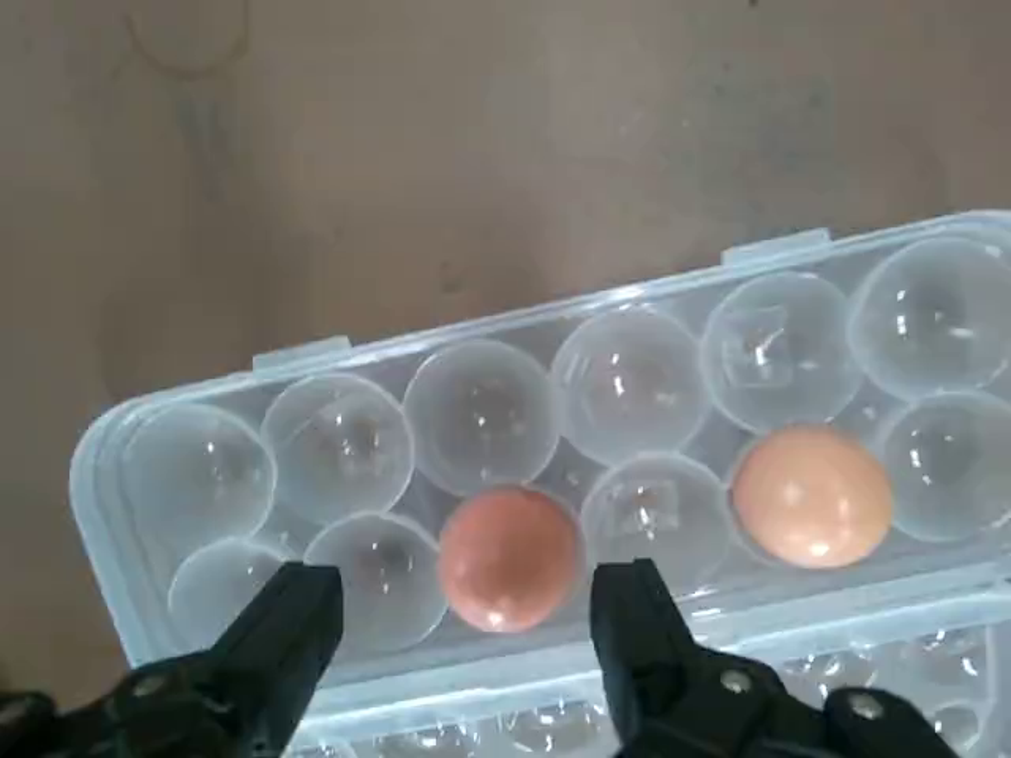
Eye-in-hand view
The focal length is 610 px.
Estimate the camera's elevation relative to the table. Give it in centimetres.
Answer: It's 21.6 cm up.
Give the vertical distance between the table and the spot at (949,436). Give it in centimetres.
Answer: Its height is 1.7 cm.
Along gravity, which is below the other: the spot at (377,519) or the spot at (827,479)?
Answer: The spot at (377,519) is lower.
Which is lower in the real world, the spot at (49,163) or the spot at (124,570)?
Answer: The spot at (49,163) is lower.
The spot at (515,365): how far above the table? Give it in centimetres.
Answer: Its height is 2.5 cm.
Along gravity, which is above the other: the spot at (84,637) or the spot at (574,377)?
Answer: It's the spot at (574,377).
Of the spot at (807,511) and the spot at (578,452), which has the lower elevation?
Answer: The spot at (578,452) is lower.
